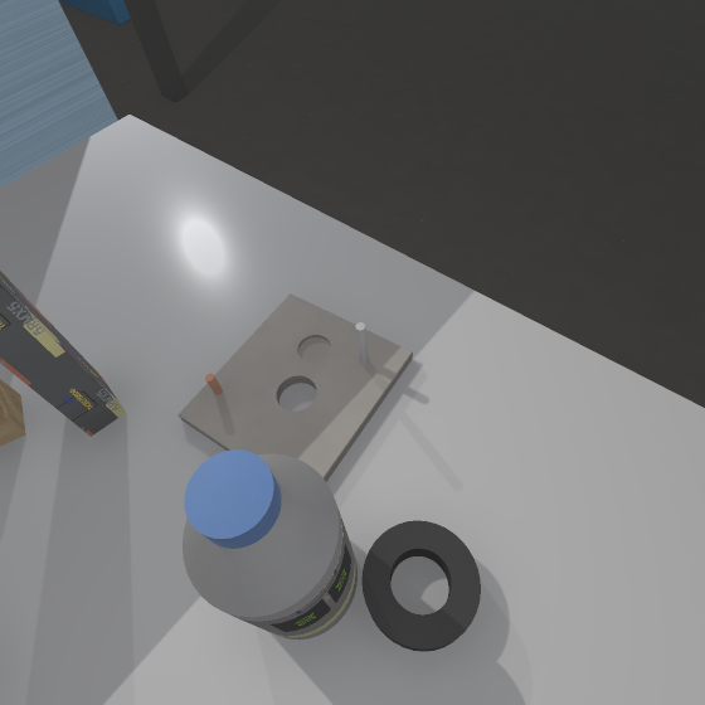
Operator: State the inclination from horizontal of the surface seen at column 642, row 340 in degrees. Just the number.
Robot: 0
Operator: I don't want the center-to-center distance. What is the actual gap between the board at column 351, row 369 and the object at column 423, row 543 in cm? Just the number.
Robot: 4.8
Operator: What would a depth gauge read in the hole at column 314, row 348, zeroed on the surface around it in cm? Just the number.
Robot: 0.4
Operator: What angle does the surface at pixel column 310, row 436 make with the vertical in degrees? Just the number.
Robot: 90
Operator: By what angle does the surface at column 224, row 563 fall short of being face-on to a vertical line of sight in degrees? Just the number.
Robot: 57
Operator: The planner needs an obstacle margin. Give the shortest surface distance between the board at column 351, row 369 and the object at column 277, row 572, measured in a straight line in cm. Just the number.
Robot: 0.8
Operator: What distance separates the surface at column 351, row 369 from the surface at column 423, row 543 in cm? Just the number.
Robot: 12.7
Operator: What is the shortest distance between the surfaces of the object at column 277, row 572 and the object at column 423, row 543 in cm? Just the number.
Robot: 0.4
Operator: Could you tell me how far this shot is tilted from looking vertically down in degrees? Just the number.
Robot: 35
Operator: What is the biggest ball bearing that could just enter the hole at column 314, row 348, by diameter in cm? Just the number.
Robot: 2.5
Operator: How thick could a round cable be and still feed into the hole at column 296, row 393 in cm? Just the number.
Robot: 2.8
